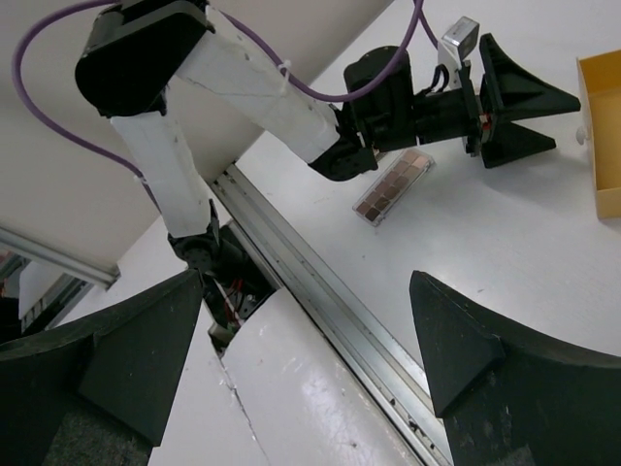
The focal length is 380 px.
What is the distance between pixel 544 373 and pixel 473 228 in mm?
437

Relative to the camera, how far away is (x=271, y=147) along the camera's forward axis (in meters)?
0.770

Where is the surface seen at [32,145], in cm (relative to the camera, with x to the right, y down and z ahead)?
(-48.5, -14.4, 63.7)

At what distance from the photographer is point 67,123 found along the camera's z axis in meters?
0.639

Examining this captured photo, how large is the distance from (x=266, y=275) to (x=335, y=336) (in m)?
0.165

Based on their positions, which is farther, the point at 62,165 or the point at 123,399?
the point at 62,165

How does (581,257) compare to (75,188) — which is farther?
(75,188)

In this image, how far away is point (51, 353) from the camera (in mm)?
69

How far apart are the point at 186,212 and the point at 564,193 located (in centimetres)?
44.9

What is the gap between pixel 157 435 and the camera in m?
0.111

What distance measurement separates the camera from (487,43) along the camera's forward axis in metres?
0.398

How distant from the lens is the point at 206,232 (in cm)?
51.0

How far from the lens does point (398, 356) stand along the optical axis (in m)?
0.445

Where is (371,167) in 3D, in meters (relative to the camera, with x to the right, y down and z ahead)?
(0.063, -0.076, 0.459)

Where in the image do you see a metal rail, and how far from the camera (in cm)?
(320,292), 54.4 cm

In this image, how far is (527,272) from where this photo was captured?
1.353 ft

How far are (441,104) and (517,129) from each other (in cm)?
11.6
